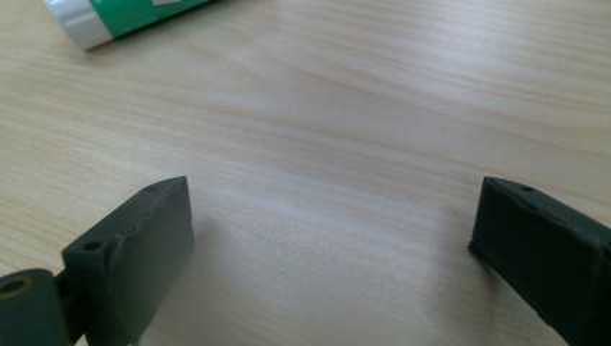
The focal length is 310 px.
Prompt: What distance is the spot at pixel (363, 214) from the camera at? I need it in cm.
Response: 10.6 centimetres

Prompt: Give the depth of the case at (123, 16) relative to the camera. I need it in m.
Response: 0.130 metres

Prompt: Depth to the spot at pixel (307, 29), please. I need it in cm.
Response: 14.7 centimetres

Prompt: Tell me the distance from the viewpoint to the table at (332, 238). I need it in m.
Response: 0.102 metres

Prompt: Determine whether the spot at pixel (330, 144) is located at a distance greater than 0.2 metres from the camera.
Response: nope

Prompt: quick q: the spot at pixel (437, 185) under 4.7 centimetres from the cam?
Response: nope

